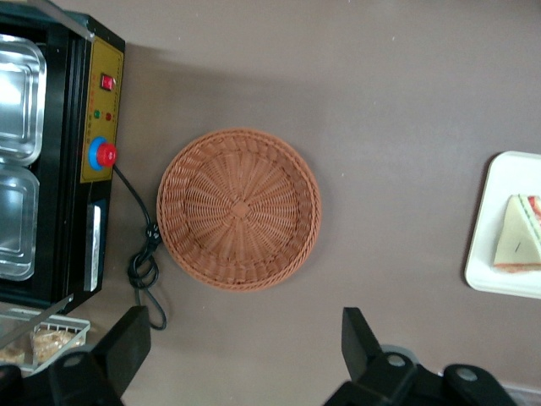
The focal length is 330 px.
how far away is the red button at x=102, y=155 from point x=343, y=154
42.1 centimeters
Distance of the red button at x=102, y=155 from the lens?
54.6 centimeters
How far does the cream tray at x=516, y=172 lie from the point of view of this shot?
59.6 centimeters
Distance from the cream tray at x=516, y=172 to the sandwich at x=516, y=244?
13.2 centimeters
